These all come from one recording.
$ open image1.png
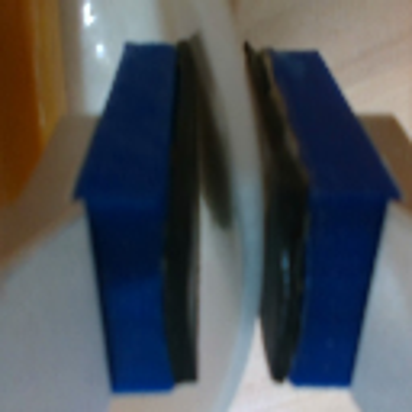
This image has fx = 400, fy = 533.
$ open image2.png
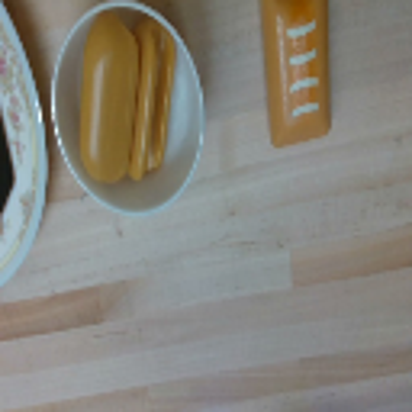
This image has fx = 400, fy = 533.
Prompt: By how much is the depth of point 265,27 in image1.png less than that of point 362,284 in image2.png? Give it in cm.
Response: 31 centimeters

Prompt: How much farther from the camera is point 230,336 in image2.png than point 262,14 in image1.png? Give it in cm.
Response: 33 centimeters

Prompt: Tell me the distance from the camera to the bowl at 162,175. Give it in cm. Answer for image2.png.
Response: 34 centimeters

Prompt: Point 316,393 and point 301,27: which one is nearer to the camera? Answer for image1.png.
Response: point 301,27

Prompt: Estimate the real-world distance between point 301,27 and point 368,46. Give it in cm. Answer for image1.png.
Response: 2 centimeters

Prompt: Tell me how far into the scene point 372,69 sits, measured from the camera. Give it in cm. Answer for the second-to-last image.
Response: 11 centimeters

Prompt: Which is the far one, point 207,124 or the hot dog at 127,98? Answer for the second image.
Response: point 207,124

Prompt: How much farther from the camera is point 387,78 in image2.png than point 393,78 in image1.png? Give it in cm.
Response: 23 centimeters

